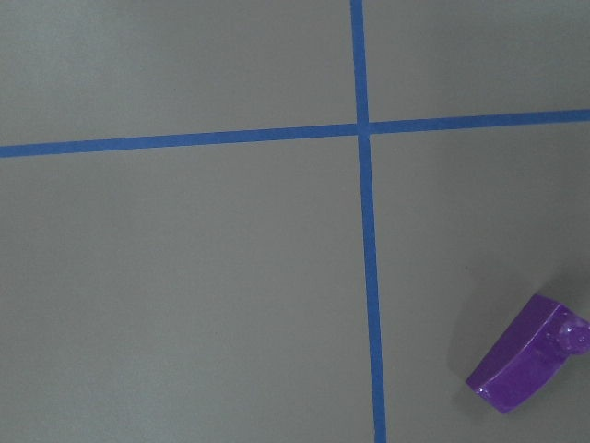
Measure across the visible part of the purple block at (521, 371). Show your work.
Physical size ≈ 9.6 cm
Edges: (493, 407), (571, 310)
Size in the image = √((571 - 493)² + (407 - 310)²) = 124 px
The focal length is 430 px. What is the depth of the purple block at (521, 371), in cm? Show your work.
Distance = focal length × physical size / size in the image = 430 × 9.6 / 124 = 33.3 cm
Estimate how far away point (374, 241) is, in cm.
36.0
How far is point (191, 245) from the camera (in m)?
0.366
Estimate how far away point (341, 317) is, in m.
0.362
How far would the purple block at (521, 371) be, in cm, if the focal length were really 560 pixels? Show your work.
Distance = focal length × physical size / size in the image = 560 × 9.6 / 124 = 43.4 cm
